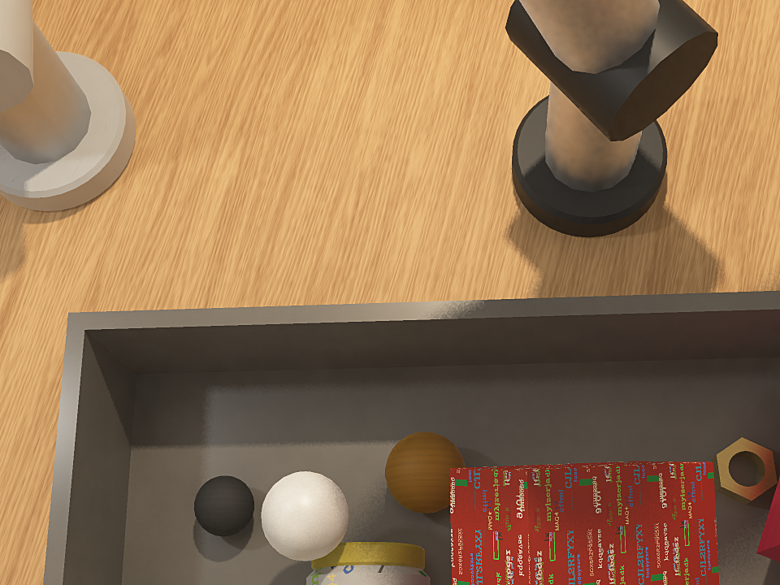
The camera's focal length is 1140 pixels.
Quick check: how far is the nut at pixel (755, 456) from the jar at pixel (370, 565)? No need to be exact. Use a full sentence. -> The direct distance between the nut at pixel (755, 456) and the jar at pixel (370, 565) works out to 11 inches.
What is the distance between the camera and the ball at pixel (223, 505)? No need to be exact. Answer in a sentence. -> The camera's distance to the ball at pixel (223, 505) comes out to 31 inches.
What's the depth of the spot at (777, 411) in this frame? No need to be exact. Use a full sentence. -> The estimated depth of the spot at (777, 411) from the camera is 32 inches.
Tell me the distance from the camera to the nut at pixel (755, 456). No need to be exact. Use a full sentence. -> The photo places the nut at pixel (755, 456) at a depth of 31 inches.
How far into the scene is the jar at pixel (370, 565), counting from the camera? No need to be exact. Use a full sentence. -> The jar at pixel (370, 565) has a depth from the camera of 29 inches.
